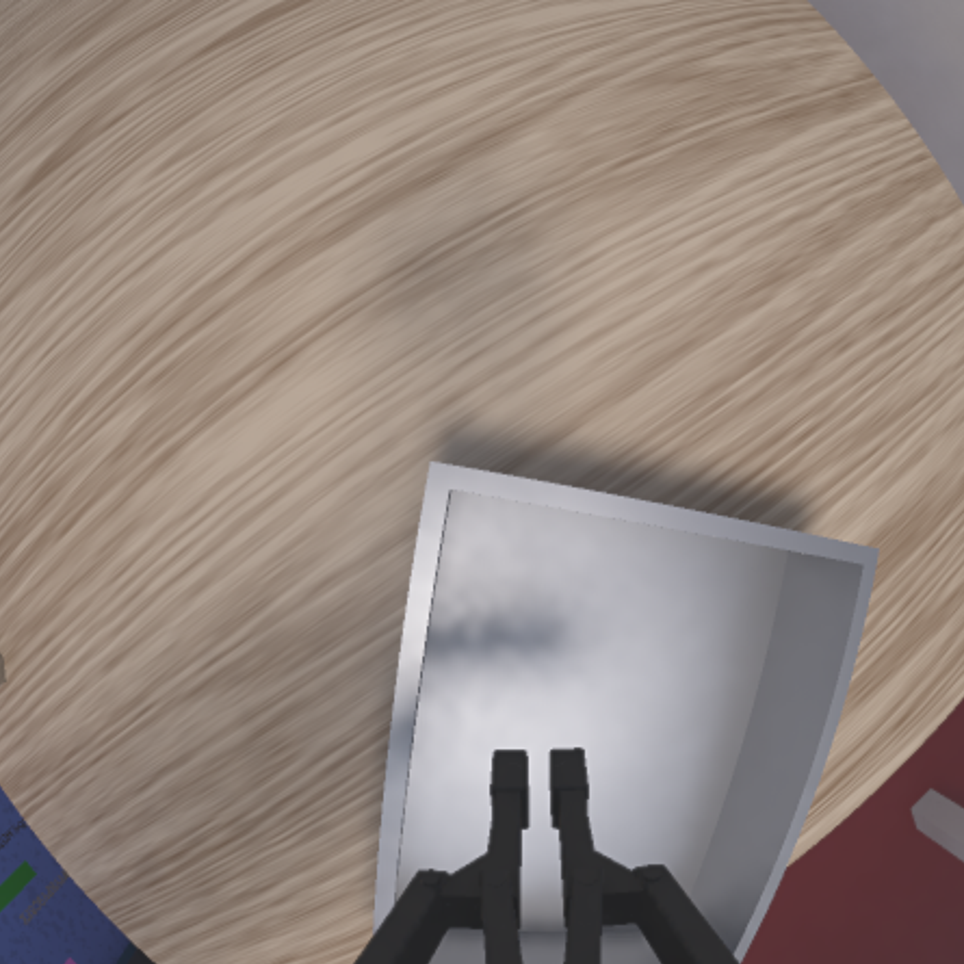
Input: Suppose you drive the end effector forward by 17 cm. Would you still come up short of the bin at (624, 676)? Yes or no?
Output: No
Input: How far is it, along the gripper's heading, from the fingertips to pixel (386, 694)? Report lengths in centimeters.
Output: Roughly 7 cm
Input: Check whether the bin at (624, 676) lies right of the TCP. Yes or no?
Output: Yes
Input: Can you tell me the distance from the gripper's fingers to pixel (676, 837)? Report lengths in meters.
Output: Roughly 0.15 m
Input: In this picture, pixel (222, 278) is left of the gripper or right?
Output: Left
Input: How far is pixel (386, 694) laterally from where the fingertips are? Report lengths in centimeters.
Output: Left 7 cm
